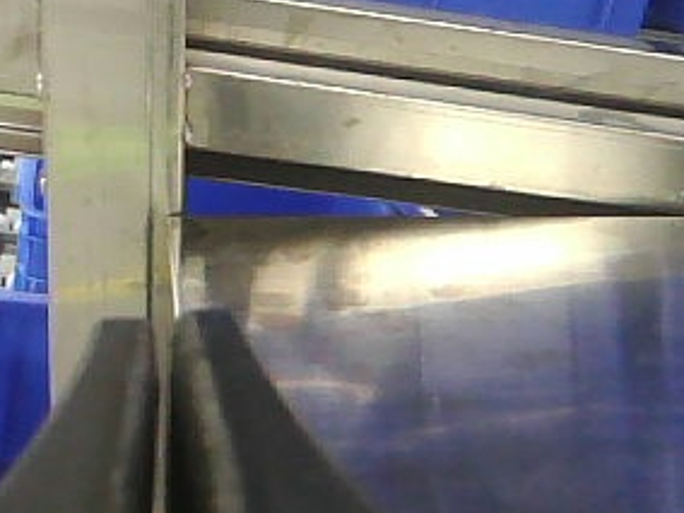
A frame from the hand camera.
Input: Please identify which of the spot at pixel column 282, row 461 and the spot at pixel column 519, row 177 is nearest the camera.
Output: spot at pixel column 282, row 461
Input: Please identify which of the spot at pixel column 374, row 66 and the spot at pixel column 164, row 8 is nearest the camera.
Output: spot at pixel column 164, row 8
Input: What depth would a depth sensor at the camera report for the spot at pixel column 304, row 131? [mm] No need to be exact.
Output: 559
